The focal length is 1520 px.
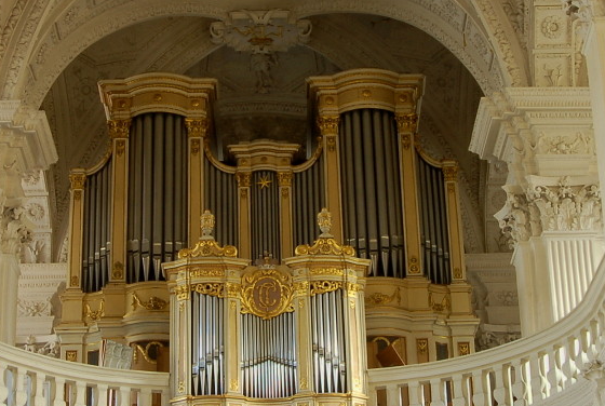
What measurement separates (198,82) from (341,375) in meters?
5.74

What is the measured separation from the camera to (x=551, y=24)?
679 inches

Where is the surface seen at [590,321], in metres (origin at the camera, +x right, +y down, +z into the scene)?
(2.54, 1.04, 13.52)

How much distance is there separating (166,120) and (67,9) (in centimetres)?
235

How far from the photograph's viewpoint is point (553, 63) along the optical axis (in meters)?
17.3

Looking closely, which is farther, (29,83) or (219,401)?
(29,83)

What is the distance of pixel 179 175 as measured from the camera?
1958 centimetres

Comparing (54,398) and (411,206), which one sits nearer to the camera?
(54,398)

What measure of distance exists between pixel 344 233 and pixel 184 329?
3.87m

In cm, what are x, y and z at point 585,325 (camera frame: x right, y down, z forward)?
(252, 109, 1370)

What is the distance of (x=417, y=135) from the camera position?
2013 centimetres

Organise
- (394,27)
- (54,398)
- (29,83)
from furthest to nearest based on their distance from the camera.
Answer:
(394,27), (29,83), (54,398)

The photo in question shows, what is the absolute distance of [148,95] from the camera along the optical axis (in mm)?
19834

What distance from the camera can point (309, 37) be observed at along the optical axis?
21807mm

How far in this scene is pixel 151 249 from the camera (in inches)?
743

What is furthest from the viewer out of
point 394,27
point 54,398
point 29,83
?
point 394,27

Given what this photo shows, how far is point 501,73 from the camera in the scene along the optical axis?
57.6 feet

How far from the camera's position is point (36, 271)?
2370 centimetres

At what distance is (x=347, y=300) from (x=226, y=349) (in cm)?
137

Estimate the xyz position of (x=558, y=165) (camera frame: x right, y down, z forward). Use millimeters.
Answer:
(2832, -415, 16918)

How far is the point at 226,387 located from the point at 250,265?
5.55 feet

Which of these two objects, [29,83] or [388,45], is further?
[388,45]

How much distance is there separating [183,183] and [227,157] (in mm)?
1152
